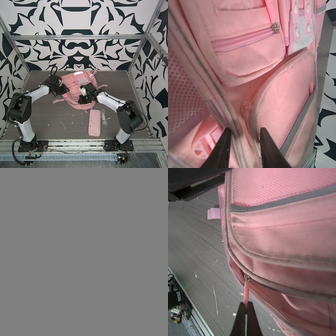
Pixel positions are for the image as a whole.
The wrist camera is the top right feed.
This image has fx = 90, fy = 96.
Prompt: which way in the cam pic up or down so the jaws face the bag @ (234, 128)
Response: Direction: up.

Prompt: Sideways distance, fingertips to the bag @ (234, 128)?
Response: Something like 0.3 inches left.

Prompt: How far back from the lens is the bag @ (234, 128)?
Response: Depth: 3.4 inches.

